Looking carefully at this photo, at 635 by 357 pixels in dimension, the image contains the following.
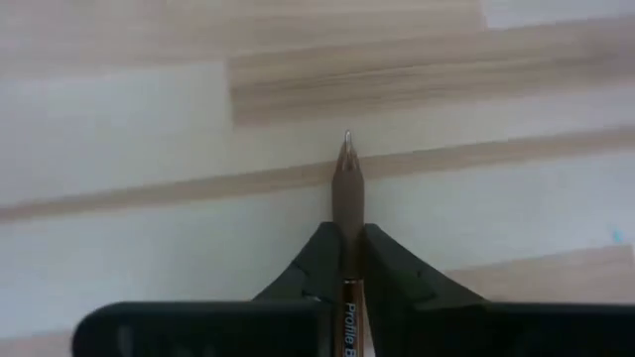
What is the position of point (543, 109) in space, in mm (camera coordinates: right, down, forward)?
(78, -25, 110)

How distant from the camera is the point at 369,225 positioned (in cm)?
10.2

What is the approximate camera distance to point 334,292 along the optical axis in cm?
6.3

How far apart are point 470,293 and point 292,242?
0.173ft

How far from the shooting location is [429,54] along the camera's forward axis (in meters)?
0.109

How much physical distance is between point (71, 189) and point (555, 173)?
160mm

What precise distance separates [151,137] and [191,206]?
27 mm

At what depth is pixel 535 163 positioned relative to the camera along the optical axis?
0.353ft

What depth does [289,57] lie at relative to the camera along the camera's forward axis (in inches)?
4.17

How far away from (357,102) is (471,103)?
0.040 metres

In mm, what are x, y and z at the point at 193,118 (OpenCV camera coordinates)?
(-39, -20, 102)

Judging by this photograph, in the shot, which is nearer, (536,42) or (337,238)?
(337,238)

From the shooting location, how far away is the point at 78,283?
10.0 cm

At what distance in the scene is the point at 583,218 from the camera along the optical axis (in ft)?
0.370

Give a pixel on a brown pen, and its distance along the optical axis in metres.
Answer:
(346, 183), 0.099 metres

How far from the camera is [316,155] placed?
0.331 feet
